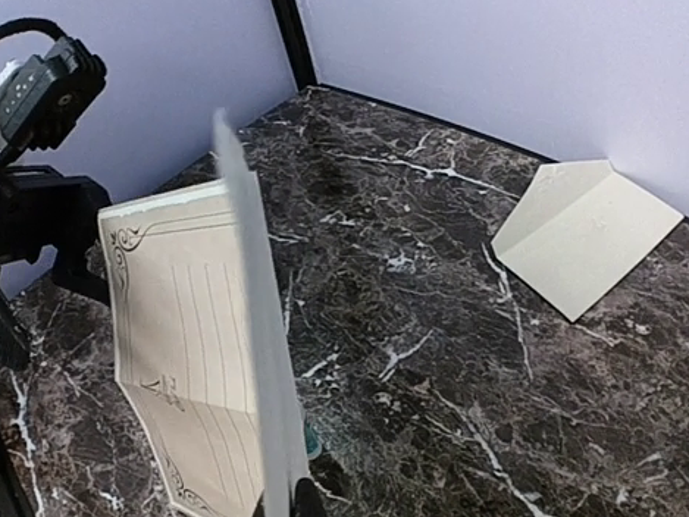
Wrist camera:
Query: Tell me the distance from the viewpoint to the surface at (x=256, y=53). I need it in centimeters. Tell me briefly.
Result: The depth of the surface at (x=256, y=53) is 81.2 centimeters.
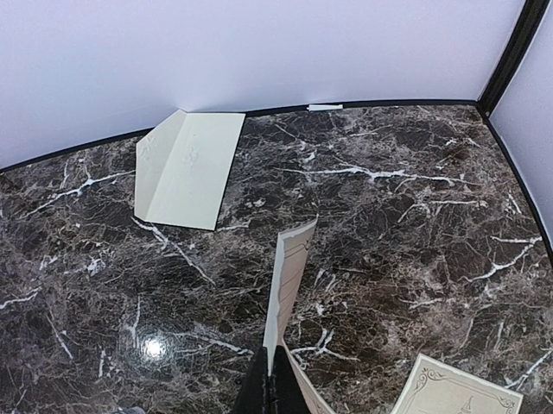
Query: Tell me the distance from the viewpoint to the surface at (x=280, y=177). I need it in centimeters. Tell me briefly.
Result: The depth of the surface at (x=280, y=177) is 42.6 centimeters.
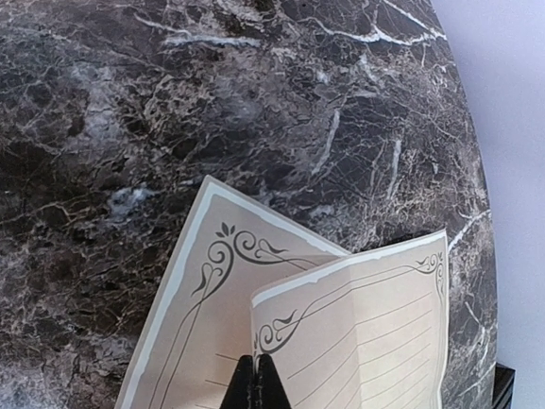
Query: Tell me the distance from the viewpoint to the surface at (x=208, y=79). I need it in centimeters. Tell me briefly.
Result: The depth of the surface at (x=208, y=79) is 13.0 centimeters.
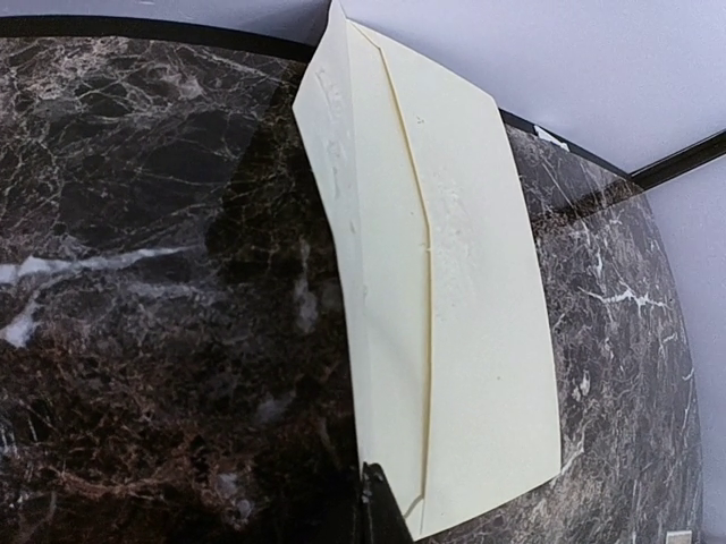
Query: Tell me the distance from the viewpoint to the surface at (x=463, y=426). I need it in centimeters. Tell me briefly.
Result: The depth of the surface at (x=463, y=426) is 12.9 centimeters.
